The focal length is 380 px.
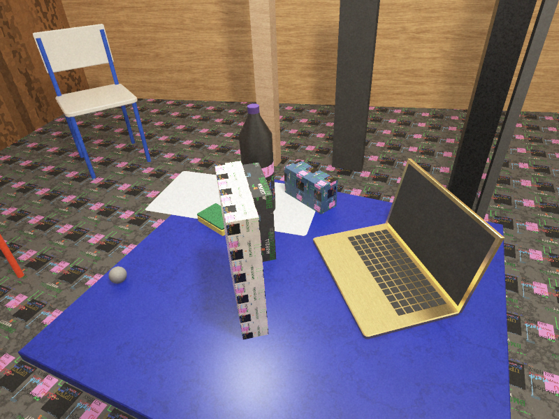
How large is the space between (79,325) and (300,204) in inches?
25.44

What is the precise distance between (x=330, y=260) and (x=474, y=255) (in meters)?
0.315

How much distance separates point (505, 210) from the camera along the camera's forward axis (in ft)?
6.928

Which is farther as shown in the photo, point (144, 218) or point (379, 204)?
point (144, 218)

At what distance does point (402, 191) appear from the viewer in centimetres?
96.1

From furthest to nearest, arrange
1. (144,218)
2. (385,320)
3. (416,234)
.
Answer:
(144,218) > (416,234) > (385,320)

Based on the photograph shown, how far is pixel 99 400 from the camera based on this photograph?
4.306 ft

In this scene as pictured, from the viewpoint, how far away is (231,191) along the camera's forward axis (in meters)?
0.665

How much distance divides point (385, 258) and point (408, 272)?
0.213ft

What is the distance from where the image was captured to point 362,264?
91.1 cm

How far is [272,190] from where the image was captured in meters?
1.076

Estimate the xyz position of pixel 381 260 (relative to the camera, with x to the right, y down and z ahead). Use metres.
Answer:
(0.246, 0.122, 0.919)

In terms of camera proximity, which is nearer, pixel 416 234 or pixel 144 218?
pixel 416 234

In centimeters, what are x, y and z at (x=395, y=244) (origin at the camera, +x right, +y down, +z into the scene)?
(29.1, 8.7, 96.4)

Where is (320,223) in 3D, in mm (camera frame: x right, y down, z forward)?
(114, 40, 1064)

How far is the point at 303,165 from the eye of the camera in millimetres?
1147

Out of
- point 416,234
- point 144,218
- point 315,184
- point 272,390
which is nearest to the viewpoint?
point 272,390

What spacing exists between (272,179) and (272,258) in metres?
0.235

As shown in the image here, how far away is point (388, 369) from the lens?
701 millimetres

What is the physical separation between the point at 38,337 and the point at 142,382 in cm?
26.6

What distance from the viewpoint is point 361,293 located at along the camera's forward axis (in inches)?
32.94

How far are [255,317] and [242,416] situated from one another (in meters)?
0.169

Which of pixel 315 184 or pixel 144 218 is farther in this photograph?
pixel 144 218
